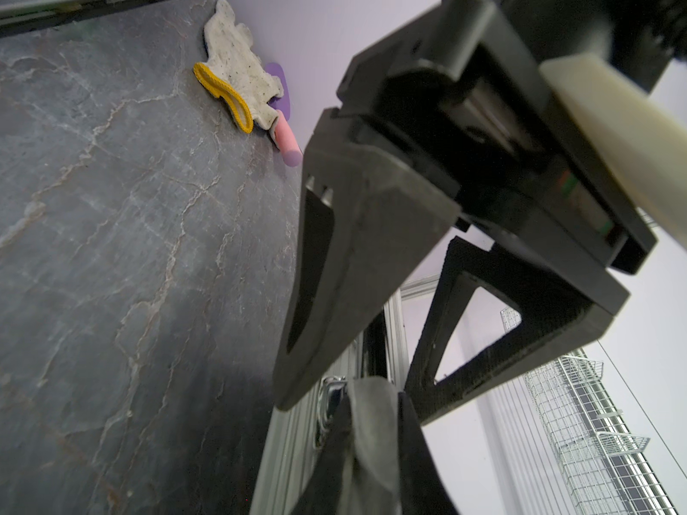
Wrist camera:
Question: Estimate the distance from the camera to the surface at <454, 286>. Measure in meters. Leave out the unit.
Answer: 0.11

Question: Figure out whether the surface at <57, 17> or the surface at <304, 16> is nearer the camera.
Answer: surface at <57, 17>

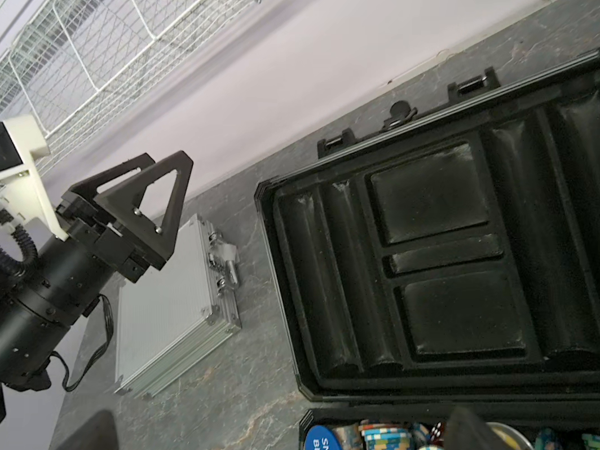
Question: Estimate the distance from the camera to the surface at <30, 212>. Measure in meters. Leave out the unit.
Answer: 0.27

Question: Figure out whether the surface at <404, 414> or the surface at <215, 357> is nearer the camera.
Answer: surface at <404, 414>

